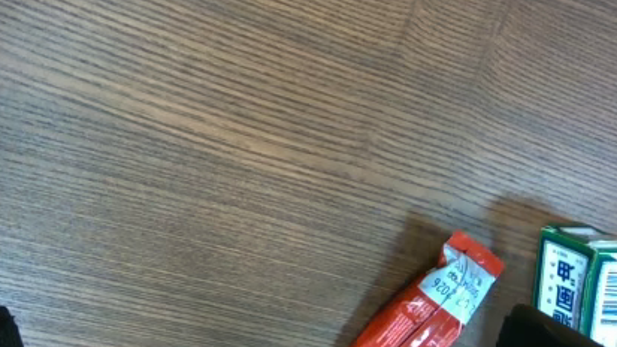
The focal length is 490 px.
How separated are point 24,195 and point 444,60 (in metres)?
0.172

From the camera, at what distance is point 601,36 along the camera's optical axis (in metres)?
0.219

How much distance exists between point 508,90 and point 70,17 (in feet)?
0.580

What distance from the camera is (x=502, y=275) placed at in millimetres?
225

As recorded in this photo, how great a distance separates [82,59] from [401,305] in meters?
0.157

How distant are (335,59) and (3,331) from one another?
146 mm

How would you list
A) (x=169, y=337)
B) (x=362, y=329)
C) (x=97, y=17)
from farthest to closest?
(x=362, y=329) > (x=169, y=337) > (x=97, y=17)

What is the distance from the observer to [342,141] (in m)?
0.197

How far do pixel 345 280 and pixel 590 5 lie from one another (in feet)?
0.515

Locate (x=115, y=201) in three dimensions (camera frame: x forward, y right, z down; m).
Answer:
(0.179, -0.073, 0.011)

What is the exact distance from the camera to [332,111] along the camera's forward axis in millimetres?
195

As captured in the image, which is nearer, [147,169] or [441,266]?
[147,169]

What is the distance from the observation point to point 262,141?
18.9 centimetres

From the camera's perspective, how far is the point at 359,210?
0.669 feet

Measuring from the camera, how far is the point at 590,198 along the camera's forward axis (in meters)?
0.230

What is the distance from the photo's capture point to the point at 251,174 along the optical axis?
0.624ft

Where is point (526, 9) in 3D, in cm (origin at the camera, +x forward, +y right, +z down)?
(20.8, 9.0, -6.8)

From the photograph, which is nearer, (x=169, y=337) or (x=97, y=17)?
(x=97, y=17)

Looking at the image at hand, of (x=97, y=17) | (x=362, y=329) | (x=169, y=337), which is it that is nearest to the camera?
(x=97, y=17)

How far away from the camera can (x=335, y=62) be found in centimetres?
19.2

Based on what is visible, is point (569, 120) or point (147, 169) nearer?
point (147, 169)

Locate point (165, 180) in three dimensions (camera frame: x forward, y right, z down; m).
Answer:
(0.182, -0.055, 0.003)
